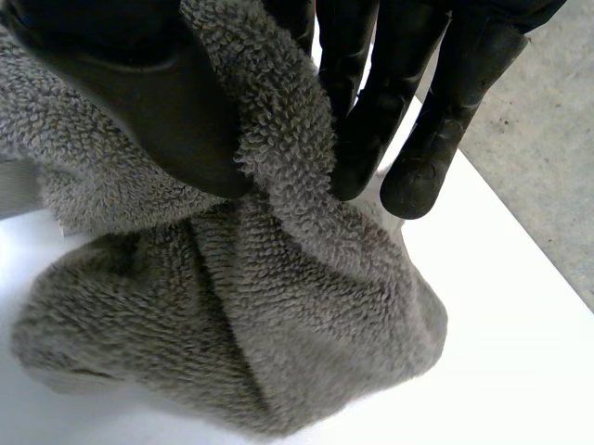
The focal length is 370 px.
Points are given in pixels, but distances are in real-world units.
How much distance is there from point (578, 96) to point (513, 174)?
0.131m

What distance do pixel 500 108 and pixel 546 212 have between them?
17.5 centimetres

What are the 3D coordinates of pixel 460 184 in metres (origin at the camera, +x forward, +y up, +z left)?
(0.537, 0.051, -0.246)

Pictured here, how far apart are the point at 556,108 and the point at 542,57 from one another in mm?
74

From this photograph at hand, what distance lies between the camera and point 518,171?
0.567 meters

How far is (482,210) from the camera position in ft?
1.716

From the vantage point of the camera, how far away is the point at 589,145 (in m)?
0.506

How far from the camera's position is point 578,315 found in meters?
0.491

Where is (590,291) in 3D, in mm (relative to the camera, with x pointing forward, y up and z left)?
(545, -109, -447)

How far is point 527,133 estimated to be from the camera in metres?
0.548

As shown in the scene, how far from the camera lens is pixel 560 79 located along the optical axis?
1.671ft

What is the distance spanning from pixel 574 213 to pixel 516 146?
0.425ft

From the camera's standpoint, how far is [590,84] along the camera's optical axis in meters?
0.491

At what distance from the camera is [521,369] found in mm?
339

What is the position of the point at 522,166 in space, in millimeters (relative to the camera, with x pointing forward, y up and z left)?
(562, 82, -355)

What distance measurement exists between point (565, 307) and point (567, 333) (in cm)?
6.2

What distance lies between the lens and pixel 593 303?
0.548m

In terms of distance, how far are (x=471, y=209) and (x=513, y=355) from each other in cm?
22.0
